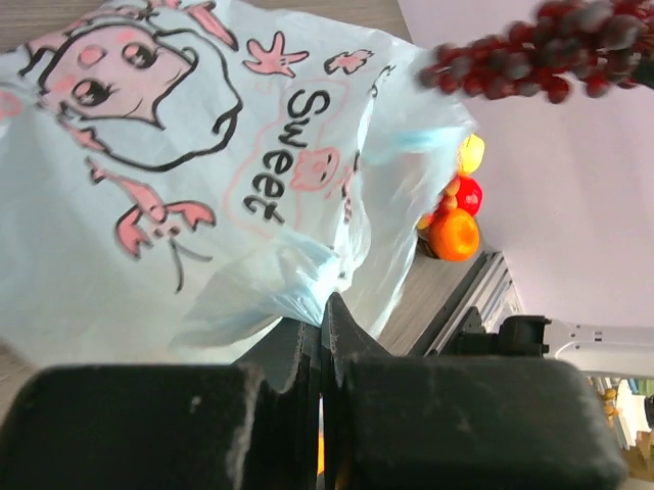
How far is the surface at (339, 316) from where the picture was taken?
11.4 cm

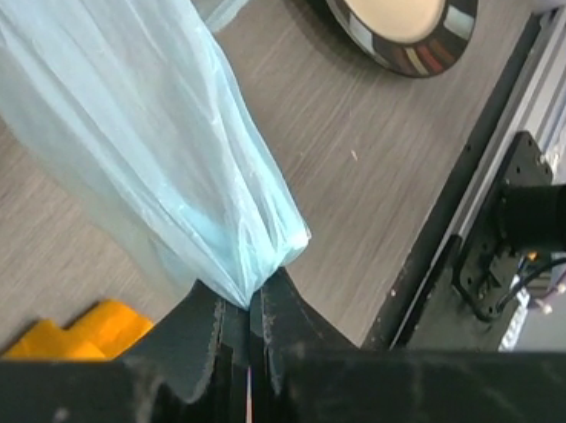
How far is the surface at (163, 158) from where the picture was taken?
11.8 cm

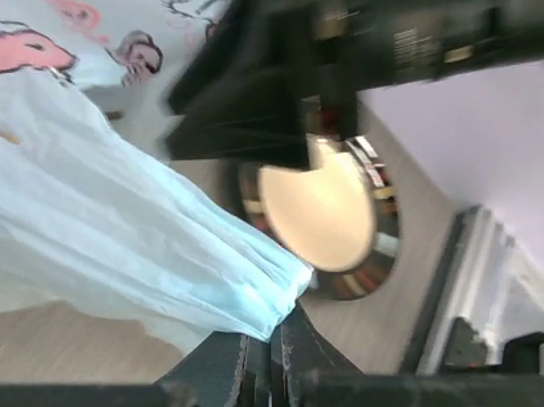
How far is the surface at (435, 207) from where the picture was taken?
70.8 cm

